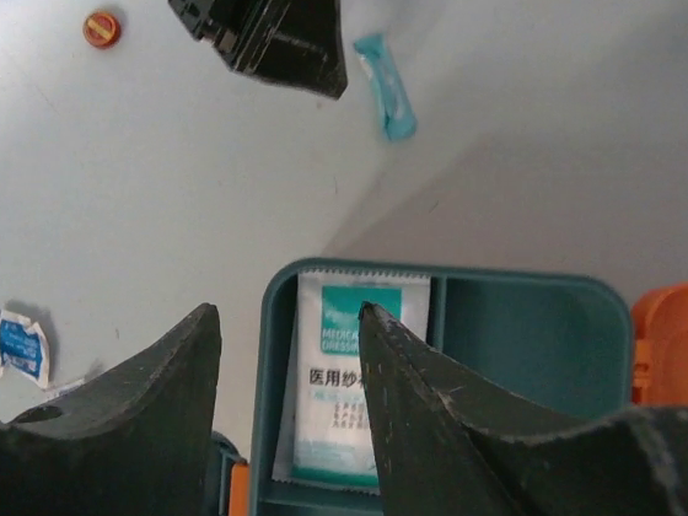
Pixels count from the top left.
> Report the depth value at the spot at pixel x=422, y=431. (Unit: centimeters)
roughly 7.9 cm
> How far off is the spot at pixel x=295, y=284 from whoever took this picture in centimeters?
roughly 24.5 cm
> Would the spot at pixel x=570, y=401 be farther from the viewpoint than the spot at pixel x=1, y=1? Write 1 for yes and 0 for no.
0
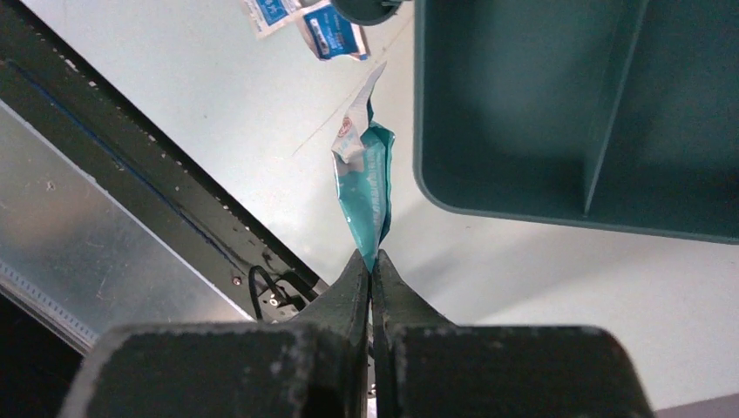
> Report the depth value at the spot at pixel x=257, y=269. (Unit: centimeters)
roughly 43.3 cm
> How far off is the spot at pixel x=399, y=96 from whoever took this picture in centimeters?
roughly 29.3 cm
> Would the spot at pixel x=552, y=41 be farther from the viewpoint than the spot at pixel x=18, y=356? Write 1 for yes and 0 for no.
0
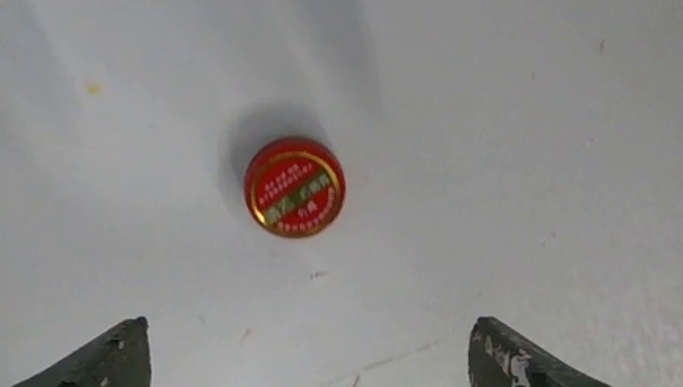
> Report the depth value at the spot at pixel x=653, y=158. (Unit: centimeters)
roughly 18.4 cm
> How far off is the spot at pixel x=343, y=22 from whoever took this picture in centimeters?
roughly 16.5 cm
